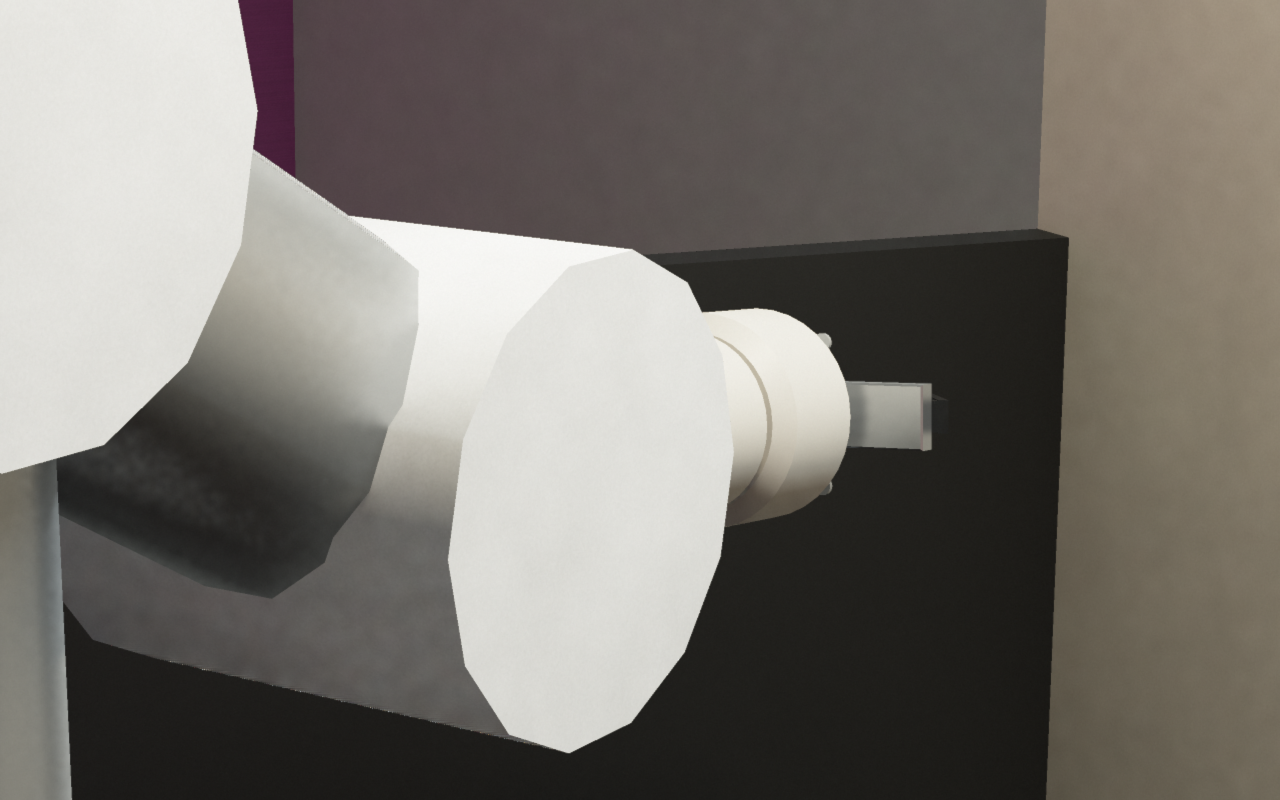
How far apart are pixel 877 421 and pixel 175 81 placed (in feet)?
1.05

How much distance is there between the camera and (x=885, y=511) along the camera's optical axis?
1.01 m

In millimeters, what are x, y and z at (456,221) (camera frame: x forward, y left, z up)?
(4447, 271, 263)

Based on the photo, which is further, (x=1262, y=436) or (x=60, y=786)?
(x=1262, y=436)

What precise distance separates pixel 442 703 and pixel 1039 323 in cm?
44.4

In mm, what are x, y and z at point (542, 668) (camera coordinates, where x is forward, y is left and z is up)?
(627, 20, -56)

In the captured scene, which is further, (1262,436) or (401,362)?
(1262,436)

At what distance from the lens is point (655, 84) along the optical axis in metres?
4.12

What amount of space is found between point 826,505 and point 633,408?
0.36m

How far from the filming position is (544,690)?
0.63 meters

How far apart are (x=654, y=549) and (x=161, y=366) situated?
16.7 cm

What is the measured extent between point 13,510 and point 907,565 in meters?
0.54

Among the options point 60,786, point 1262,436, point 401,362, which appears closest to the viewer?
point 60,786

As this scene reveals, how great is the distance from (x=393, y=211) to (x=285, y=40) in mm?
334

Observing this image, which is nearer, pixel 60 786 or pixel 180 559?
pixel 60 786

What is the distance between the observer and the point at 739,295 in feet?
3.19

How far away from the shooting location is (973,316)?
101.0cm

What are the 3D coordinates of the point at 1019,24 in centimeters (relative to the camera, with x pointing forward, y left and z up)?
(367.3, -46.2, 45.8)

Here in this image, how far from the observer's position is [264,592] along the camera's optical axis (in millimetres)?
624

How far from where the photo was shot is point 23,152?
48.7cm

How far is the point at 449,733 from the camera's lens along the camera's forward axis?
95.9cm

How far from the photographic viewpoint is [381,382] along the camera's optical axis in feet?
1.96

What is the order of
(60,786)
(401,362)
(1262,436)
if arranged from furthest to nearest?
(1262,436)
(401,362)
(60,786)
